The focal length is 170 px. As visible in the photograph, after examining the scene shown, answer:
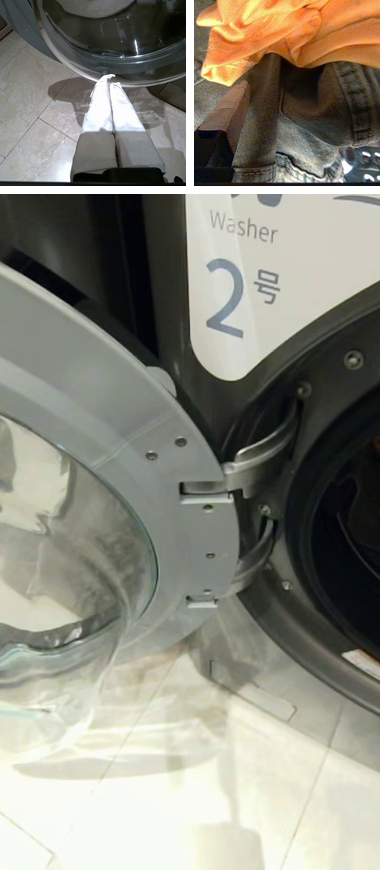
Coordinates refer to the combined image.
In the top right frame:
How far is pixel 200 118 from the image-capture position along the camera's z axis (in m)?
0.145

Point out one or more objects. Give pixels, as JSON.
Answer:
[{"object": "perforated drum wall", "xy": [378, 165]}, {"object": "mustard-orange garment", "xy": [339, 33]}]

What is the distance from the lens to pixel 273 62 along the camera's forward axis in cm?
11.7

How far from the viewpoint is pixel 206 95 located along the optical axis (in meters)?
0.140

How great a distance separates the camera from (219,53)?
10.9 centimetres

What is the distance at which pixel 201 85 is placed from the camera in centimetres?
13.7

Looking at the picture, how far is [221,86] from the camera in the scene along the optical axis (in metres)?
0.136
